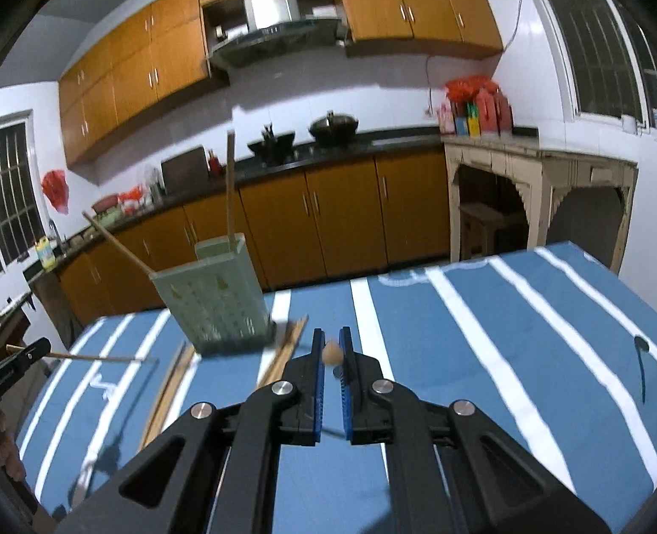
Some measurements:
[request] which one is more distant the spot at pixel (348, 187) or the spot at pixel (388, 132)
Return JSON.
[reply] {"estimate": "spot at pixel (388, 132)"}
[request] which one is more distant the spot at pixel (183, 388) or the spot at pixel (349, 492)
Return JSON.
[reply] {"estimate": "spot at pixel (183, 388)"}
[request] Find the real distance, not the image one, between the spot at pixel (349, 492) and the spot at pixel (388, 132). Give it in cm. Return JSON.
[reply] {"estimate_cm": 199.0}
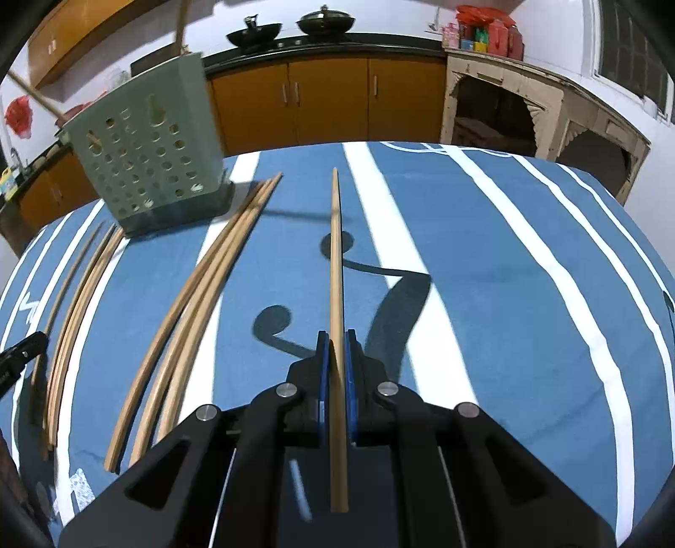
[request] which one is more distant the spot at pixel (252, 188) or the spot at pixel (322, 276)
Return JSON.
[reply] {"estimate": "spot at pixel (252, 188)"}
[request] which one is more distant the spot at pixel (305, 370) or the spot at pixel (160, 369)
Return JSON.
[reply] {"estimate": "spot at pixel (160, 369)"}
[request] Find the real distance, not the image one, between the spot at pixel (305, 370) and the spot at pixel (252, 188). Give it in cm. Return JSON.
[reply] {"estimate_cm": 20.6}
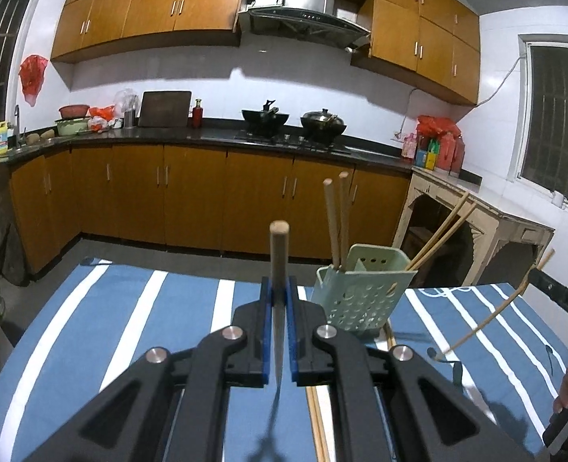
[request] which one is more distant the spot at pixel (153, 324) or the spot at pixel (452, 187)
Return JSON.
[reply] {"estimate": "spot at pixel (452, 187)"}
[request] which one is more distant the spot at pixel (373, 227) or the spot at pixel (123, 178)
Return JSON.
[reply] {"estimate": "spot at pixel (373, 227)"}
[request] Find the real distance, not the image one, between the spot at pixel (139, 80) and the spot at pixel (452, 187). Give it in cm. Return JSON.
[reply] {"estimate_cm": 230.5}
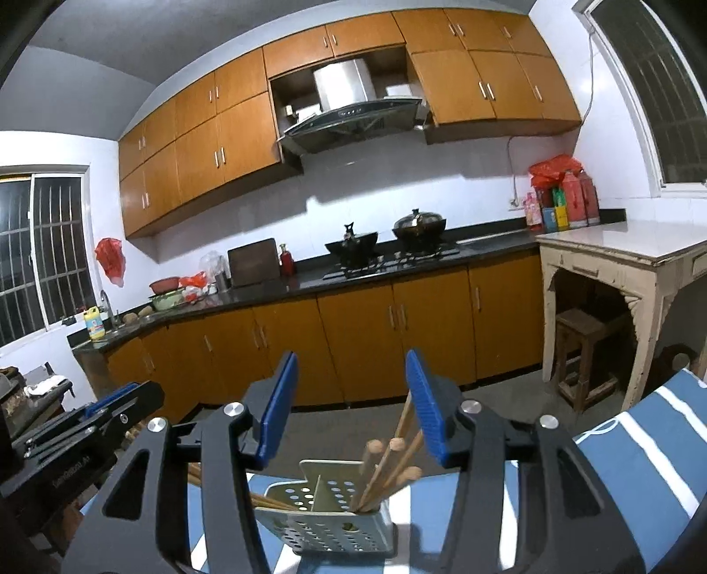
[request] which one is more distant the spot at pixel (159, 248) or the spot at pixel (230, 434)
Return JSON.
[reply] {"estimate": "spot at pixel (159, 248)"}
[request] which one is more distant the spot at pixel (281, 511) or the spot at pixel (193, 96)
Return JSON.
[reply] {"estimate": "spot at pixel (193, 96)"}
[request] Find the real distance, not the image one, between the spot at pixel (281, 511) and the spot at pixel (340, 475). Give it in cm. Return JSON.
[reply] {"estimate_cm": 7.2}
